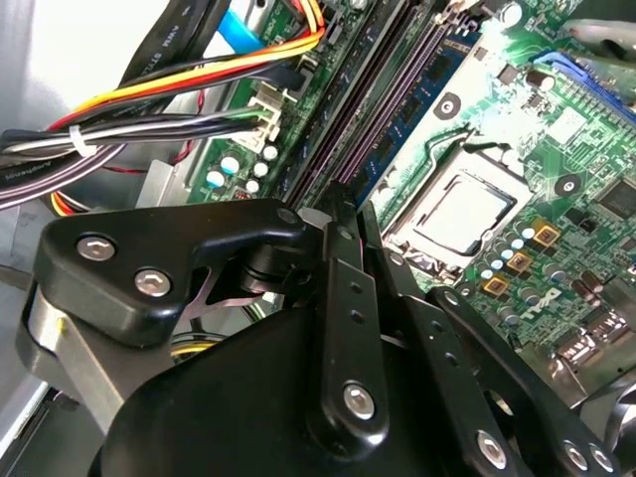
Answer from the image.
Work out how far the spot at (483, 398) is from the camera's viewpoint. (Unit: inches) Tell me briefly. About 3.1 inches.
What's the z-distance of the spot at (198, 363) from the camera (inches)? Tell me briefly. 2.7 inches, roughly.
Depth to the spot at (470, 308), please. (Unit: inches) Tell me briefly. Approximately 4.8 inches.
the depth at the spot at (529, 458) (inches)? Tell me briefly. Roughly 3.3 inches from the viewpoint.
